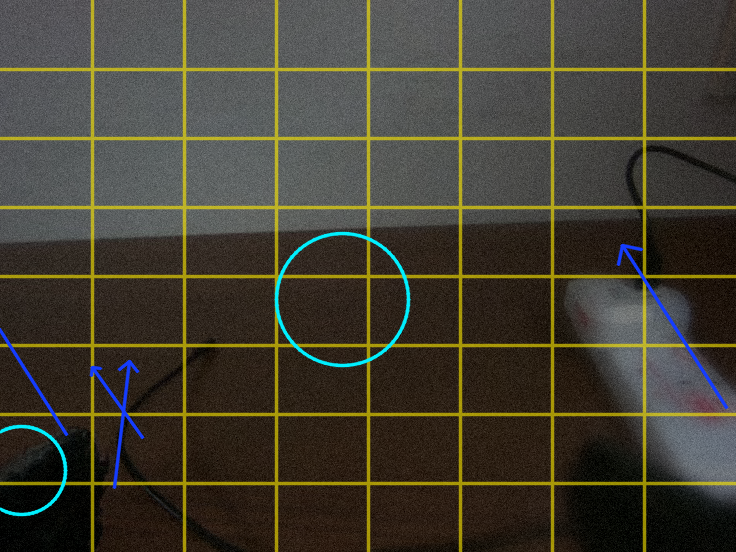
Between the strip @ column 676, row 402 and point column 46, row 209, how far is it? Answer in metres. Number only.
0.707

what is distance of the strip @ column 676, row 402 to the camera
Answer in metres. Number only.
0.307

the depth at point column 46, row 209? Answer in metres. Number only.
0.628

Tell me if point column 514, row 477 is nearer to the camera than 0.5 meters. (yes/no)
yes

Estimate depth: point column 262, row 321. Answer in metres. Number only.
0.454

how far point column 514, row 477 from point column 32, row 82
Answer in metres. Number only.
0.641

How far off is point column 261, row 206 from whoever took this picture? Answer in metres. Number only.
0.620

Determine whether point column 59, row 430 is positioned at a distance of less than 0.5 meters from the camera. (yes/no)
yes

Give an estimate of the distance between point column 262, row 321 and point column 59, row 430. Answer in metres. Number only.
0.181

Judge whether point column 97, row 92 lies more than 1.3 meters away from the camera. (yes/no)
no

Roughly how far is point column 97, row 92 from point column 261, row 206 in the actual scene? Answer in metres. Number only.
0.229

